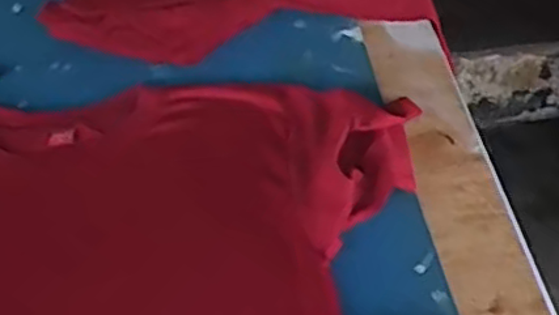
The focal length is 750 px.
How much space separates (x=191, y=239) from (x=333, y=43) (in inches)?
11.51

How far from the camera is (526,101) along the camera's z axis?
1949 millimetres

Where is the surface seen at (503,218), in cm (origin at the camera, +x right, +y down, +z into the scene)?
(21.6, 6.1, 70.8)

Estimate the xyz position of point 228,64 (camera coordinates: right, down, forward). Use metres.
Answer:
(-0.057, -0.108, 0.887)

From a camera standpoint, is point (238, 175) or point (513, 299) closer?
point (513, 299)

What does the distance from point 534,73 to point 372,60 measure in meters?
1.15

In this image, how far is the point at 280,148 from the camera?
0.79 metres

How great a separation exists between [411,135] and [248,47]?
243mm

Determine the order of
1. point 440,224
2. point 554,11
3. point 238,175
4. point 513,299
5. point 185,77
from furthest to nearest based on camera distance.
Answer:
point 554,11, point 185,77, point 238,175, point 440,224, point 513,299

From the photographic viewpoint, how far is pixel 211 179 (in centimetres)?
80.9

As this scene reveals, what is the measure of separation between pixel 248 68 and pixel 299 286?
29.6 centimetres

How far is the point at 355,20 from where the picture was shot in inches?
37.74

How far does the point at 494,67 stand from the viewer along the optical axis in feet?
6.15

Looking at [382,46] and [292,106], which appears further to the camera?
[382,46]

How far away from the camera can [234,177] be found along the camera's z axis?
31.37 inches

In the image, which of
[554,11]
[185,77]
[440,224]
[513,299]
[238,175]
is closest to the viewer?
[513,299]

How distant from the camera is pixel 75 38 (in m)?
0.92

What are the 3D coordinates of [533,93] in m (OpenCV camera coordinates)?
(0.681, -0.171, 1.937)

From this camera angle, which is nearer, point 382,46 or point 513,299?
point 513,299

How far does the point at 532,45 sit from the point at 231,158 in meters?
1.28

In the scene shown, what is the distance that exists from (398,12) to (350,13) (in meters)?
0.07

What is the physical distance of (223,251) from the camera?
31.53 inches

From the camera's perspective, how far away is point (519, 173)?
6.672 feet
